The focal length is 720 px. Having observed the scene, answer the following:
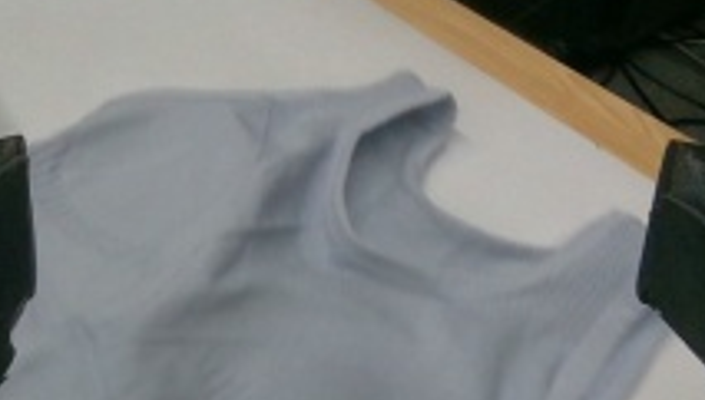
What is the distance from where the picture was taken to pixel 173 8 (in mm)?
531

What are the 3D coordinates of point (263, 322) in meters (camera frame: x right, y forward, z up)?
(-0.037, 0.299, -0.050)

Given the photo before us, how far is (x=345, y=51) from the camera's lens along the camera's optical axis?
20.38 inches

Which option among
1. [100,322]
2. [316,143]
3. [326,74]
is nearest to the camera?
[100,322]

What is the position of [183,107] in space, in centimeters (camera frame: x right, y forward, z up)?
(-9.0, 37.5, 4.9)

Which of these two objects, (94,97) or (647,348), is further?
(94,97)

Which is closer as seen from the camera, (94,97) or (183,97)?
(183,97)

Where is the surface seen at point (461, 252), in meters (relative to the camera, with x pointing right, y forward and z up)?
(0.052, 0.363, -0.025)

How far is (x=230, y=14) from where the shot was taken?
0.53 metres

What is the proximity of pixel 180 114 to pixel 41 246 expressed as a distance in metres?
0.10

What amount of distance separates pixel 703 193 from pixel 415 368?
0.745 feet

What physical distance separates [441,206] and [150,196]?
161 millimetres

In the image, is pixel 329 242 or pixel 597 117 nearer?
pixel 329 242

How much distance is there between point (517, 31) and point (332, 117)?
1.42 meters

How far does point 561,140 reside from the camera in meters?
0.47

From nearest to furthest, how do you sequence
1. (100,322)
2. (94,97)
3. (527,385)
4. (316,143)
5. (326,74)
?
(100,322)
(527,385)
(316,143)
(94,97)
(326,74)

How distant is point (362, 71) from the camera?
50.0 cm

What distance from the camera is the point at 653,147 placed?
0.52 metres

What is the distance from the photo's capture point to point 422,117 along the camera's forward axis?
0.42m

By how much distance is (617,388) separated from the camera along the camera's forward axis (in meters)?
0.33

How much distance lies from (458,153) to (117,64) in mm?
229

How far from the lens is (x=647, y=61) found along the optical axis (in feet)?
6.38

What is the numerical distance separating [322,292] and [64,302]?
4.30 inches
